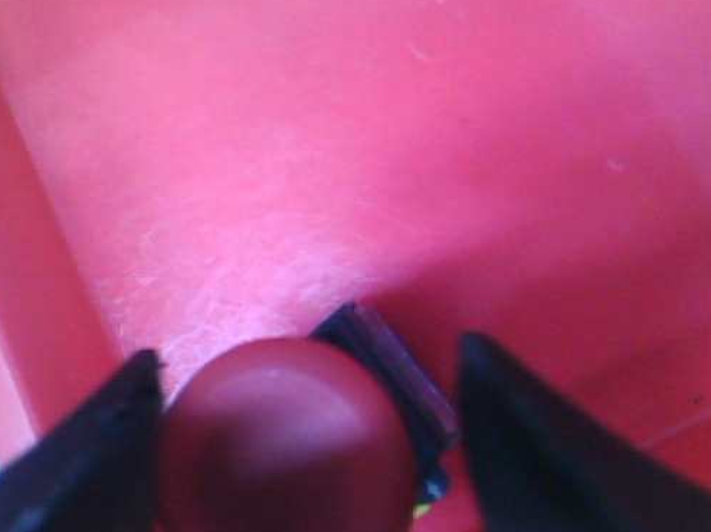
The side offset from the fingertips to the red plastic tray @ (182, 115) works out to 3.7 centimeters to the left.
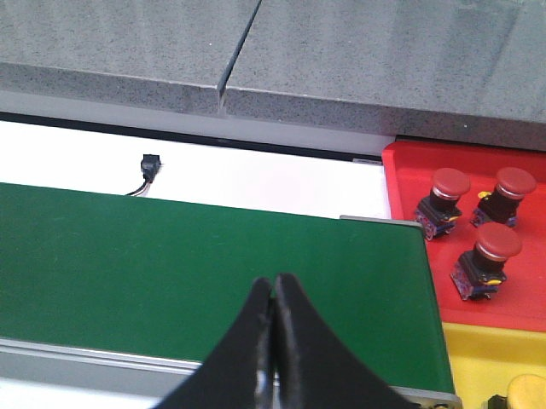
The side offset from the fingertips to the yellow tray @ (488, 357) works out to 18.4 centimeters to the right.
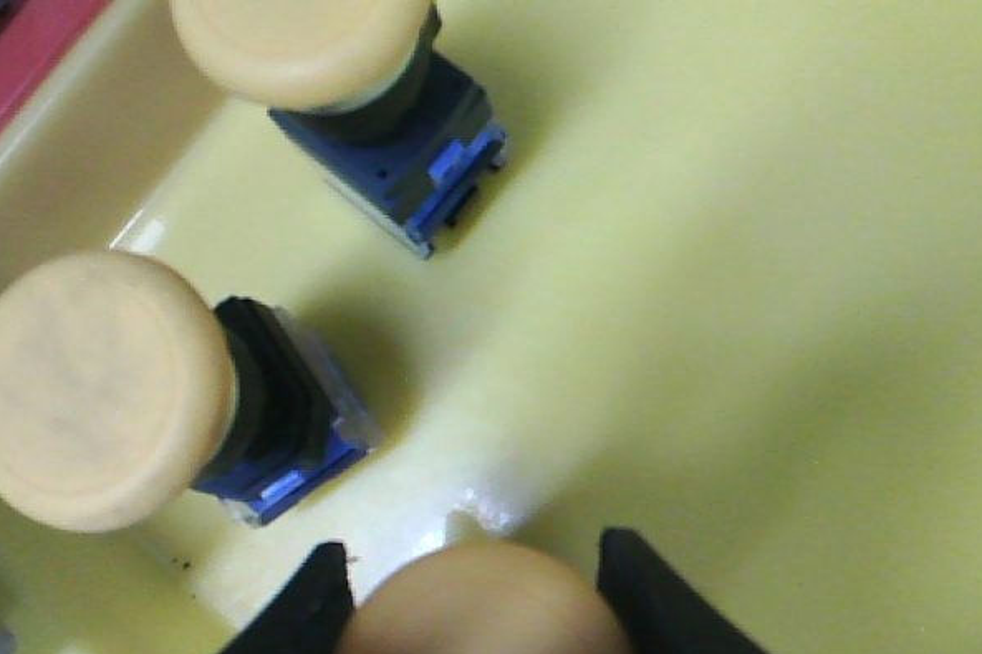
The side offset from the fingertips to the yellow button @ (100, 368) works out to 5.2 centimeters to the left.
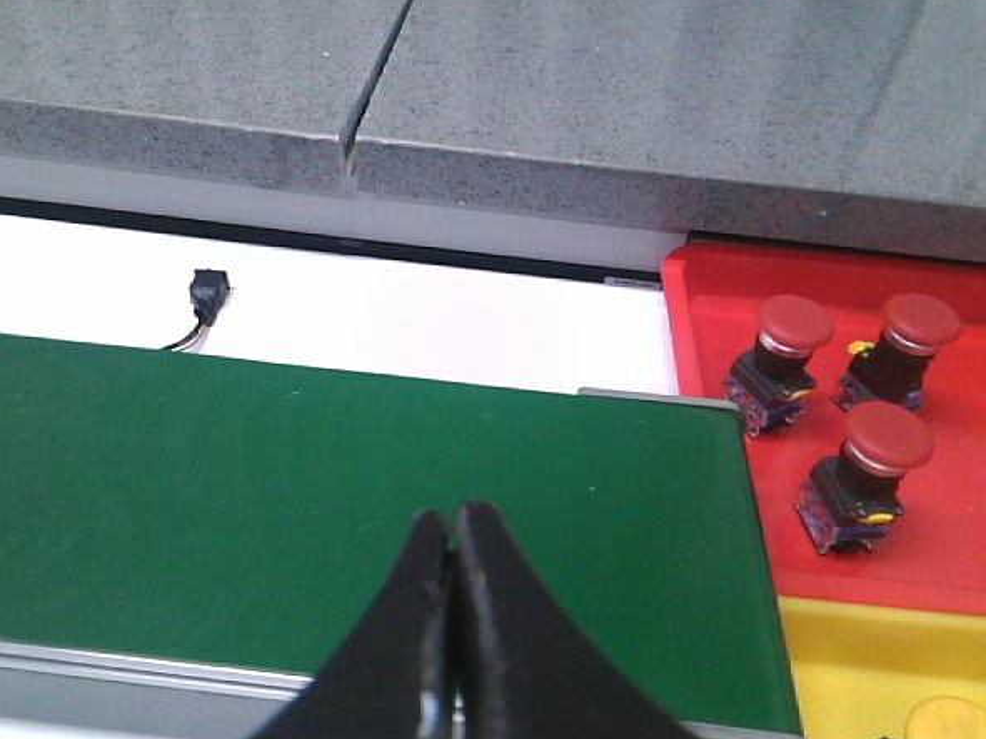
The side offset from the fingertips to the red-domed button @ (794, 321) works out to 17.3 centimeters to the right.
